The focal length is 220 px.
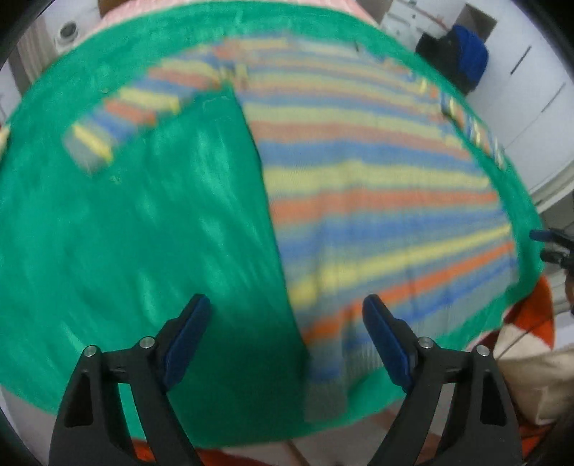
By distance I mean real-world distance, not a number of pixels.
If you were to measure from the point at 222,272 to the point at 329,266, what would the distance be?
0.255 feet

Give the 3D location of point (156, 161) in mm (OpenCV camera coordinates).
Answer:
(-118, -68, 168)

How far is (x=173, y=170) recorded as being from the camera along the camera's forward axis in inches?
6.61

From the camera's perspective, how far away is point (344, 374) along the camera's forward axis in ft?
0.449

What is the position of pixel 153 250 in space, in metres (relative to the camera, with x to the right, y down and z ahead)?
(-0.097, 0.010, 0.141)

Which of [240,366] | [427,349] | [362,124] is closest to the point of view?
[427,349]

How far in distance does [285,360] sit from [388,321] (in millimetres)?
82

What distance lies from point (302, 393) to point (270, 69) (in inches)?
14.73

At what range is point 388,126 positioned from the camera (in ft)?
0.820

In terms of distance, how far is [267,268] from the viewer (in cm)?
15.4

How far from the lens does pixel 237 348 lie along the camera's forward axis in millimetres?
130

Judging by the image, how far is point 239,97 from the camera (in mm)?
211

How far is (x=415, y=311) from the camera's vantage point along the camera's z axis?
165 mm

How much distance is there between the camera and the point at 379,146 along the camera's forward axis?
228 millimetres

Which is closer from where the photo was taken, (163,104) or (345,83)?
(163,104)

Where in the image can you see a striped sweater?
[358, 200]

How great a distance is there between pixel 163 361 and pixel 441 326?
227 millimetres

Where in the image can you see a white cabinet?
[530,89]

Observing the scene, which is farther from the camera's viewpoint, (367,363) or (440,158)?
(440,158)
